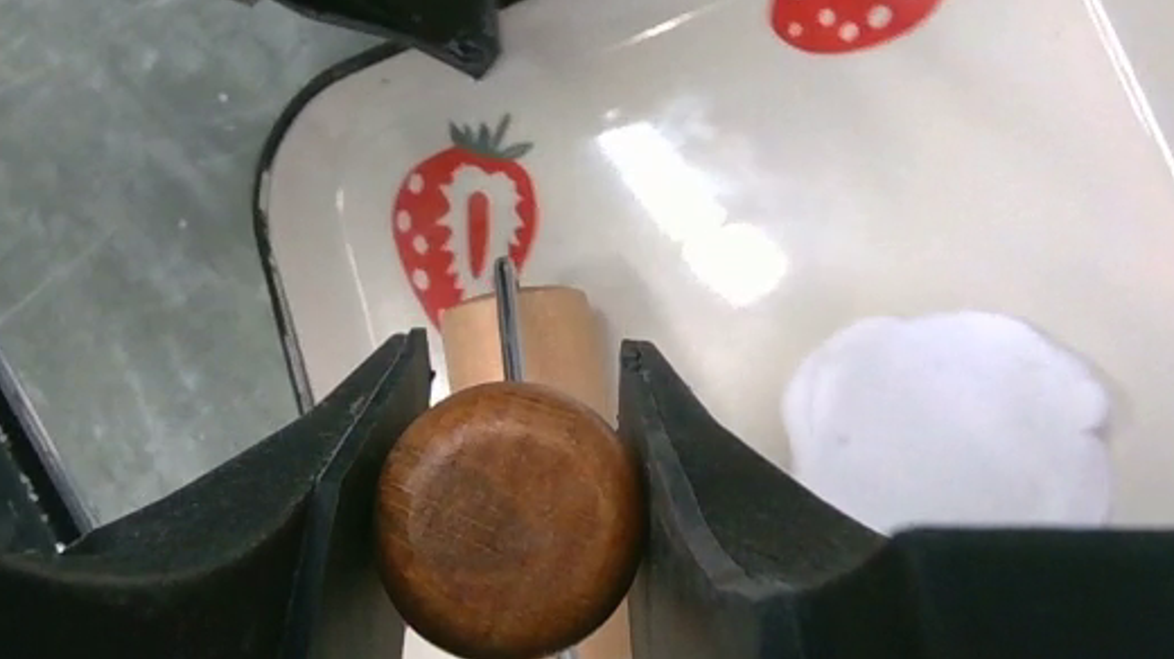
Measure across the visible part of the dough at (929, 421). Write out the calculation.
Real size ≈ 8.0 cm
Edges: (787, 427), (1110, 415)
Size in pixels = sqrt((1110 - 787)^2 + (427 - 415)^2) = 323 px
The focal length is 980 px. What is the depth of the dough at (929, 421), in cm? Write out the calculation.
Distance from the camera = focal length * real size / size in pixels = 980 * 8.0 / 323 = 24.3 cm
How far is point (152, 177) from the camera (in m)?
0.332
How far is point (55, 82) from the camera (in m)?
0.348
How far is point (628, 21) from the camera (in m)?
0.291
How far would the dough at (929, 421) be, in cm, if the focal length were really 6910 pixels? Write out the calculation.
Distance from the camera = focal length * real size / size in pixels = 6910 * 8.0 / 323 = 171.1 cm
